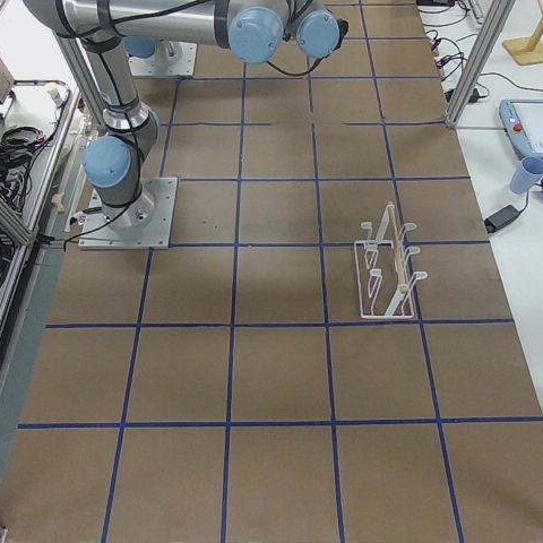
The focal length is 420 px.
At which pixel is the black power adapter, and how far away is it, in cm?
(496, 221), 128.5 cm
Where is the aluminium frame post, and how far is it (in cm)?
(491, 31), 112.2 cm
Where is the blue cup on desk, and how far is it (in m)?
(532, 169), 1.311 m
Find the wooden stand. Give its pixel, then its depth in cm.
(529, 50), 170.7 cm
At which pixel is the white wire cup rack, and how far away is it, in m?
(385, 284), 1.114 m
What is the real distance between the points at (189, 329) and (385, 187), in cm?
72.1
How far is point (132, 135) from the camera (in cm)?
107.3
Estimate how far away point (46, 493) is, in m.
0.876
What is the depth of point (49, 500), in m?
0.871
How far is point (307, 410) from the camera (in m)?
0.960
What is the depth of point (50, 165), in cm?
220.7
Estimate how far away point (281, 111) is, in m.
1.455
